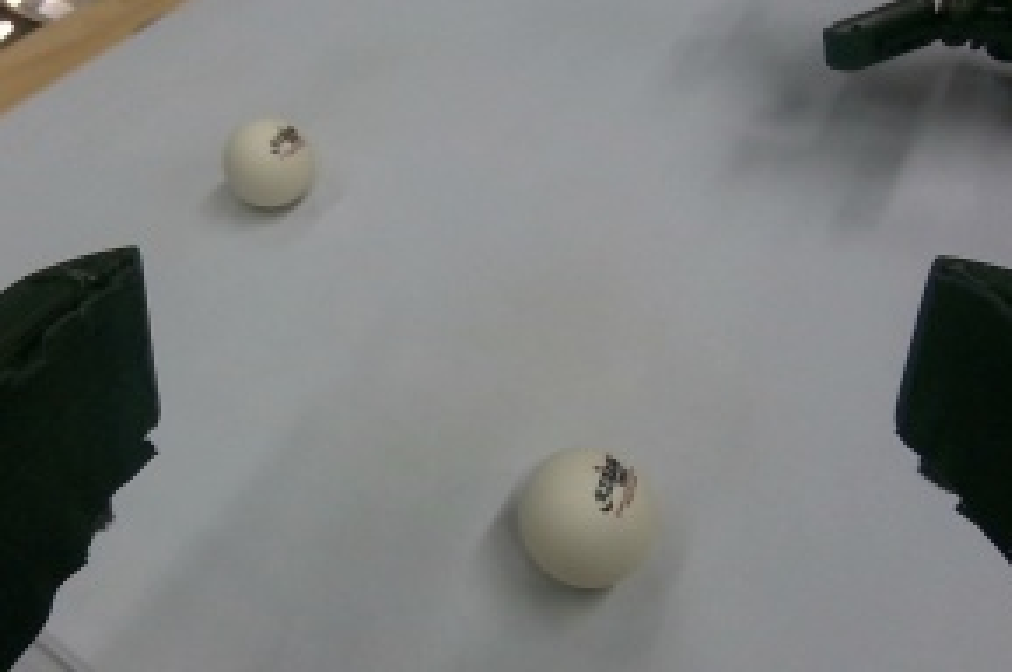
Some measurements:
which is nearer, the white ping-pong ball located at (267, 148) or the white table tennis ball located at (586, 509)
Closer: the white table tennis ball
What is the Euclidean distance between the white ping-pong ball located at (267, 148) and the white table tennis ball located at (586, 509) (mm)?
202 mm or so.
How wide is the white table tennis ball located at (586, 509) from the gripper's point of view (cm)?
Around 4 cm across.
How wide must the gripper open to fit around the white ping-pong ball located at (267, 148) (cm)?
4 cm wide.
